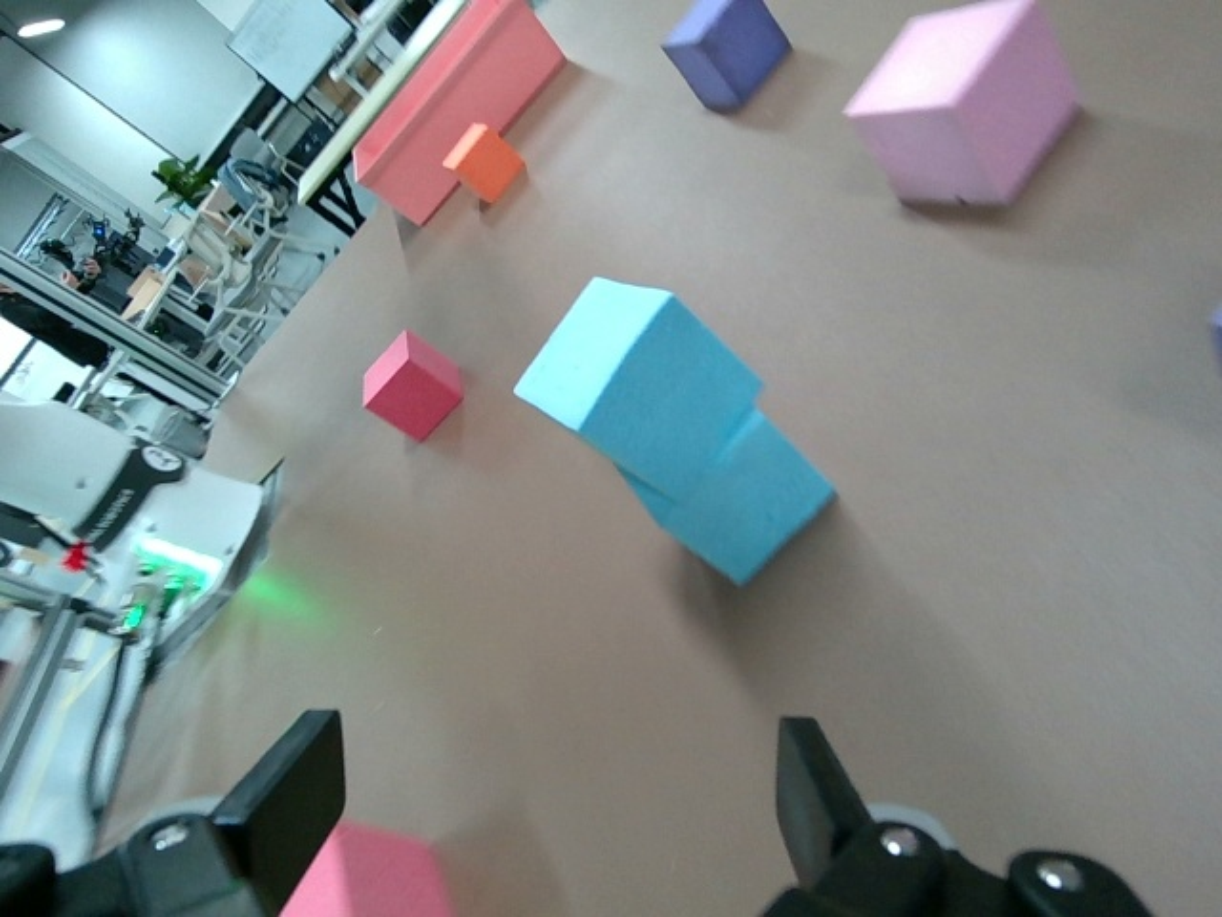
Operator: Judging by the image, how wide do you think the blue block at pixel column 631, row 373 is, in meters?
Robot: The blue block at pixel column 631, row 373: about 0.081 m.
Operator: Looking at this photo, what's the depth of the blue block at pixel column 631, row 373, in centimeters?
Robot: I'd estimate 26.4 cm.
